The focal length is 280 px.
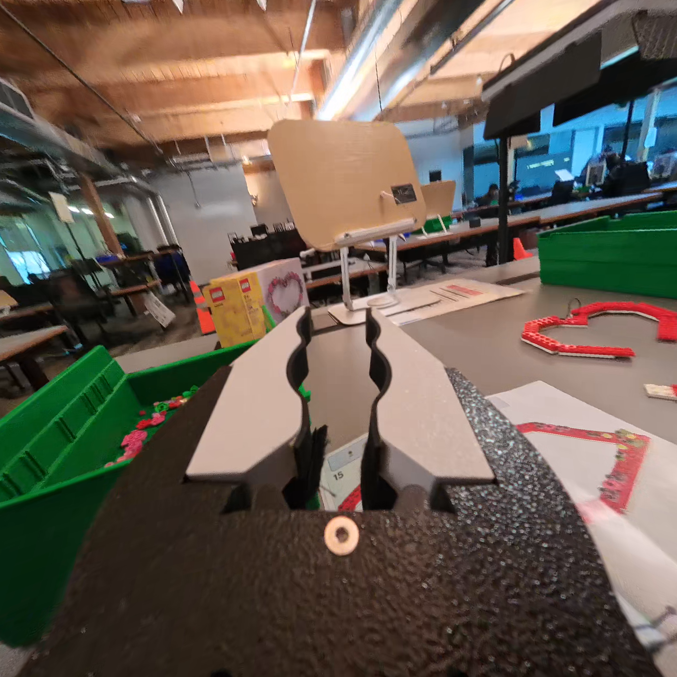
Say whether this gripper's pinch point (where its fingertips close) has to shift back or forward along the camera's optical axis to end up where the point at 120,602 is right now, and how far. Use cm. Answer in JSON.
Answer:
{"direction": "back", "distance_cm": 11.0}

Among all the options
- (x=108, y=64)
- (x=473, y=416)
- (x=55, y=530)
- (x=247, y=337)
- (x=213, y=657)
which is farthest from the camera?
(x=108, y=64)

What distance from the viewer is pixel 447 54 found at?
13.962ft

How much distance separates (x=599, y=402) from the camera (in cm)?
26.0

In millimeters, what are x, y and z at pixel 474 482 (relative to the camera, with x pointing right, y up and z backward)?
(30, -32, -62)

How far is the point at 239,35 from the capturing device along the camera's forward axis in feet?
11.341

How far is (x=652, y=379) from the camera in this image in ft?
0.906

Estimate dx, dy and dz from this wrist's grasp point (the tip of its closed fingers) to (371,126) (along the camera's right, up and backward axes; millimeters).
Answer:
(70, 432, -446)

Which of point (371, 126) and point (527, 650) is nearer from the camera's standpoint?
point (527, 650)

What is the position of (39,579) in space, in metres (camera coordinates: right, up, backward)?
(-0.155, -0.125, -0.147)

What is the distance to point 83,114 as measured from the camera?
4214mm

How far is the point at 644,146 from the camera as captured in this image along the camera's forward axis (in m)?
4.717

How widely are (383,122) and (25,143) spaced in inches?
214.22

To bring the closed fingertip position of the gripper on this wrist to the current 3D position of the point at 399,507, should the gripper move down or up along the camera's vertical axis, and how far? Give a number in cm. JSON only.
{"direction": "down", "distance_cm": 4.9}

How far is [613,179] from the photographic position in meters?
3.891

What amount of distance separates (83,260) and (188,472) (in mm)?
5617

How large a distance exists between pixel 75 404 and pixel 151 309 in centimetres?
428.7

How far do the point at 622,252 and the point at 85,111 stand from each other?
6482mm

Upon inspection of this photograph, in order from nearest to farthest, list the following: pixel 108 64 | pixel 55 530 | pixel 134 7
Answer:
pixel 55 530 < pixel 134 7 < pixel 108 64

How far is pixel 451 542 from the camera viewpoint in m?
0.049

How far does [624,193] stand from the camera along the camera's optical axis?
383.6 cm

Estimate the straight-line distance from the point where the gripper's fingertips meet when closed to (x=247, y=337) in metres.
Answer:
0.360

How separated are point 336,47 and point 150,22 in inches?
86.65

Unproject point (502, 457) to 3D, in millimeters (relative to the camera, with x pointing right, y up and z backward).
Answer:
(39, -28, -67)

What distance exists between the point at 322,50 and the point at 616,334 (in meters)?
5.116

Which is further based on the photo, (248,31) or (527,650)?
(248,31)

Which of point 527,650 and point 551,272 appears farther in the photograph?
point 551,272
